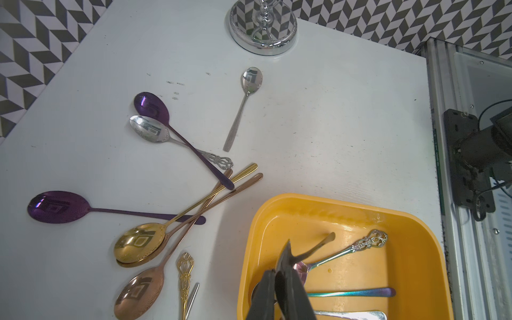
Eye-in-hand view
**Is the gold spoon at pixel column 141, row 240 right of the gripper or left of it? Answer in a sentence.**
The answer is left.

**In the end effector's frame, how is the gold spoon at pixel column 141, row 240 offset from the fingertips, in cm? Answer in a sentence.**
It's 16.5 cm to the left, 9.1 cm down and 10.5 cm forward in the gripper's frame.

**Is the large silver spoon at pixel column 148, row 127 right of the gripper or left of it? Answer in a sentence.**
The answer is left.

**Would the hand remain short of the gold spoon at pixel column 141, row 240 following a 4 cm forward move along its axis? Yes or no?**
yes

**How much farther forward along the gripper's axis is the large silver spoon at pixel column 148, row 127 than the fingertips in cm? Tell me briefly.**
21.8 cm more.

